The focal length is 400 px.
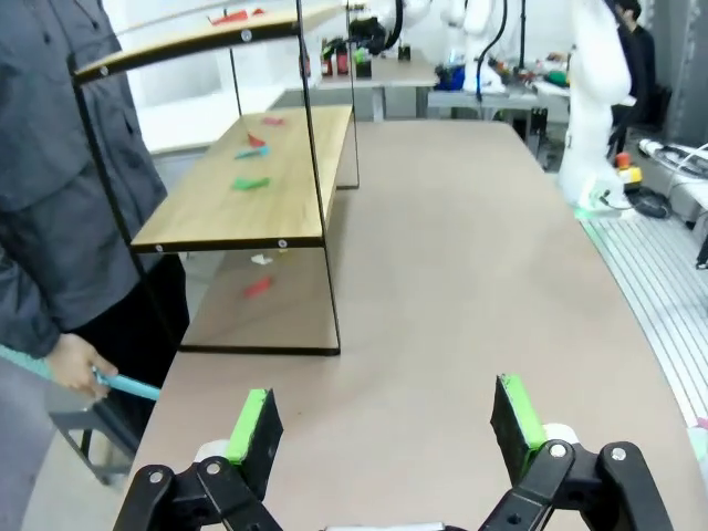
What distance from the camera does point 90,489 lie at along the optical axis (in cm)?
104.1

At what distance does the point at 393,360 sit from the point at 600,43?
0.778 meters

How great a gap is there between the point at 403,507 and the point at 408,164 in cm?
67.8

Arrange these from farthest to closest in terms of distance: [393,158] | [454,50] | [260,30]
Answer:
1. [454,50]
2. [393,158]
3. [260,30]

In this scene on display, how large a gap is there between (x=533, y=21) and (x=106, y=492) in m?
4.247

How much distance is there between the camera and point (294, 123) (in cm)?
59.2

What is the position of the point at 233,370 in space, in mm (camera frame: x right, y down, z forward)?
(-143, 112, 437)

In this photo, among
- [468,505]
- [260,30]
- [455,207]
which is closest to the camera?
[260,30]

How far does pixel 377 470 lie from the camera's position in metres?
0.337

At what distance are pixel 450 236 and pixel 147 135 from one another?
3.685 feet

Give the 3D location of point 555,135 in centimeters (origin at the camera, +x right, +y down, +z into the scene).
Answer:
(191.8, -133.5, 343.8)

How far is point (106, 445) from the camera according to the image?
116.7cm

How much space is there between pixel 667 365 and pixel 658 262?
12.72 inches

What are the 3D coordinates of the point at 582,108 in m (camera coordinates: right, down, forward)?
(0.535, -0.391, 0.803)

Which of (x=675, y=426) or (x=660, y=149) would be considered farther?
(x=660, y=149)

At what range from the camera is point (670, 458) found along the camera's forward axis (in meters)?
0.293

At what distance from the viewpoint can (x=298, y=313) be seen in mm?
502

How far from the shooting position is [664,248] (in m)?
0.783

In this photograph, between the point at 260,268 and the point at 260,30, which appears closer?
the point at 260,30

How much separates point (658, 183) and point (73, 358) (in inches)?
58.23

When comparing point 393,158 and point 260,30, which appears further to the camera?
point 393,158

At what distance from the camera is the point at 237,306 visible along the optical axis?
52.0 cm

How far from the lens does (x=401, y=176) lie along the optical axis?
2.558 feet
